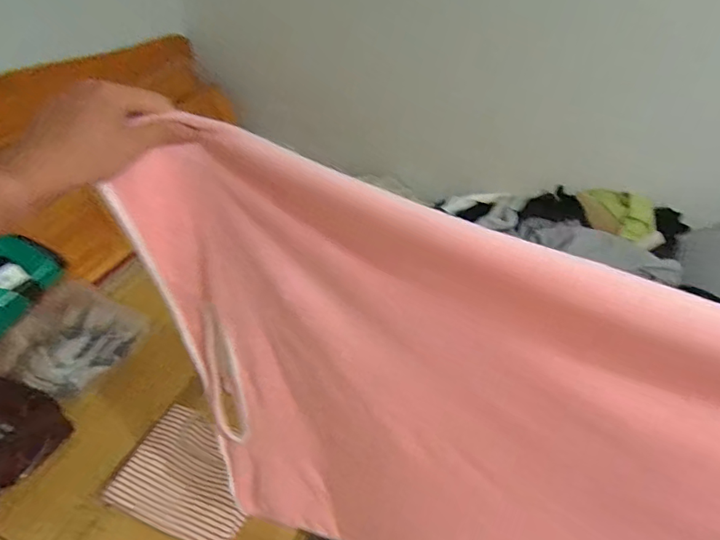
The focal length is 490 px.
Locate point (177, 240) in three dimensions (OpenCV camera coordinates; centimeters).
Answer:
(-19.0, -3.1, 52.9)

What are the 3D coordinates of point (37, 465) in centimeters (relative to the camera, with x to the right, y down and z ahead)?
(-67.8, 41.2, 108.4)

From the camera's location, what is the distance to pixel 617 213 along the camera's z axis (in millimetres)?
1353

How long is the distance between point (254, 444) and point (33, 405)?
65.1cm

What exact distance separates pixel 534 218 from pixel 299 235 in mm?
1093

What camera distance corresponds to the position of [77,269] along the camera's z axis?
1399mm

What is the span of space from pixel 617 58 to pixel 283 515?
1.677 meters

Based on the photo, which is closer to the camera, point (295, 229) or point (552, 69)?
point (295, 229)

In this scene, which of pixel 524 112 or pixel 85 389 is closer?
pixel 85 389

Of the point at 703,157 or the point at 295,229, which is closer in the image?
the point at 295,229

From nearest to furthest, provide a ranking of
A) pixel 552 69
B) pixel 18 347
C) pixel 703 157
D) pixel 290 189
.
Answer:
pixel 290 189 < pixel 18 347 < pixel 703 157 < pixel 552 69

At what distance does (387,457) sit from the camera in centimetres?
60.0

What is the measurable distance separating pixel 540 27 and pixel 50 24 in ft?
4.699

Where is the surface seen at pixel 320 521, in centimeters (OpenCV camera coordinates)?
(-6.5, 42.7, 84.0)

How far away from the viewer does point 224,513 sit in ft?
3.407

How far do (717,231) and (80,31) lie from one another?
181.3 cm

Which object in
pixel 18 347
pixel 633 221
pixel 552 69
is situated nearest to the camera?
pixel 18 347

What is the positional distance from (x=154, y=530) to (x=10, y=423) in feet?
1.249

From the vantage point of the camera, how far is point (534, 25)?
1.603m

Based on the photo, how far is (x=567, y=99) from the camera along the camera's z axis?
1.719 meters

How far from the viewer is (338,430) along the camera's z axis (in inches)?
25.16

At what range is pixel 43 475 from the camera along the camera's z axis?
1.090m

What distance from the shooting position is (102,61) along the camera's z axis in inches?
59.86
